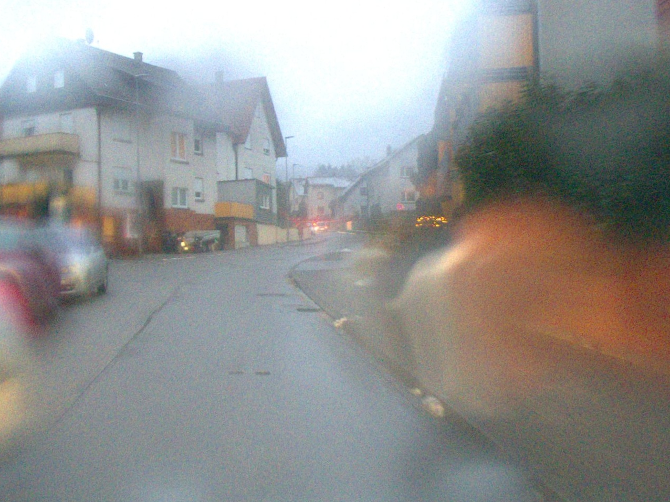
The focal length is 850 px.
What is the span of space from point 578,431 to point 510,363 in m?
2.77

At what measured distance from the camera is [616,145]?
894 centimetres

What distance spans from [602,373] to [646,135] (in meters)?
2.31

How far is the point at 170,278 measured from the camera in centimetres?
2526

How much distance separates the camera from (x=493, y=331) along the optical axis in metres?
11.4

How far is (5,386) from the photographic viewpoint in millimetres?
4993

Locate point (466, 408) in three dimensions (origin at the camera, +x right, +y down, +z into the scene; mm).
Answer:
(1060, 1216, 6941)

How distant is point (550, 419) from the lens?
21.1 ft

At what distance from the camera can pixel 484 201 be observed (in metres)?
13.2

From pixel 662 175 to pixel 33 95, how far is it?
45095mm

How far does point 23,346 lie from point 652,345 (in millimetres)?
5824

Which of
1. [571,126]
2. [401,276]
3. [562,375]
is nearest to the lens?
[562,375]

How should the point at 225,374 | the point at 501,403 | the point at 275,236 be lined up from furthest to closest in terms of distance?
the point at 275,236 > the point at 225,374 > the point at 501,403

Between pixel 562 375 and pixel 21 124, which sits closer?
pixel 562 375

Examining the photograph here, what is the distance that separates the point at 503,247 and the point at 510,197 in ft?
4.11

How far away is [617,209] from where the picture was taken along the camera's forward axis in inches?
351

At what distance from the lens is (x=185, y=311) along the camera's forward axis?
15.3 m

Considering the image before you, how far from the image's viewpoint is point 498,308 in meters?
12.8

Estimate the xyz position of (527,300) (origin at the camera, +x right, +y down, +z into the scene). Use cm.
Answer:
(262, 65, 1166)

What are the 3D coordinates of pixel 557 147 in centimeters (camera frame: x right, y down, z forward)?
(279, -125, 1073)

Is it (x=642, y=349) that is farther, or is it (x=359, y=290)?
(x=359, y=290)

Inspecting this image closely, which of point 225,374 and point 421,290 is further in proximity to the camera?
point 421,290

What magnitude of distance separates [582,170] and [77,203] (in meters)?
38.0
